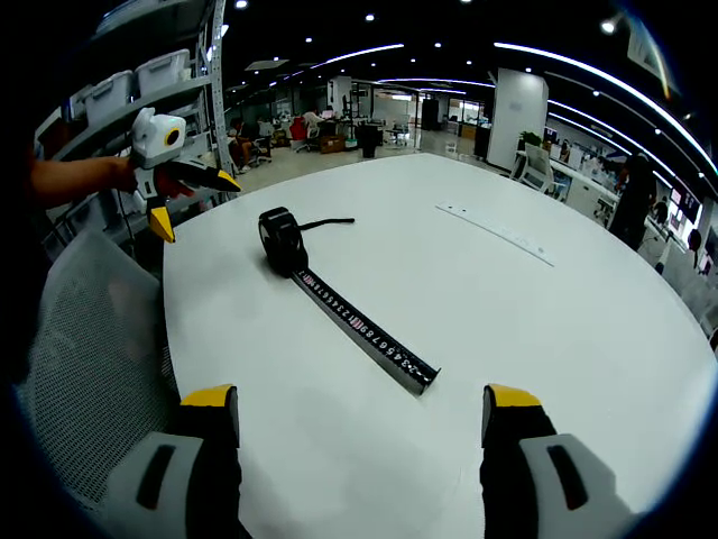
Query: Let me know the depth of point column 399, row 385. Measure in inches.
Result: 8.1
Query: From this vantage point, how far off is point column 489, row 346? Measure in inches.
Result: 9.2
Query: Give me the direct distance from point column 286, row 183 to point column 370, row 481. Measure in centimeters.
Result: 72.2
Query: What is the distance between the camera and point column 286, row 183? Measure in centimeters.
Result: 65.4
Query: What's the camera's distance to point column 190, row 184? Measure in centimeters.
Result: 26.9
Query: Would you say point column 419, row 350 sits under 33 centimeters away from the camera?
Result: Yep.
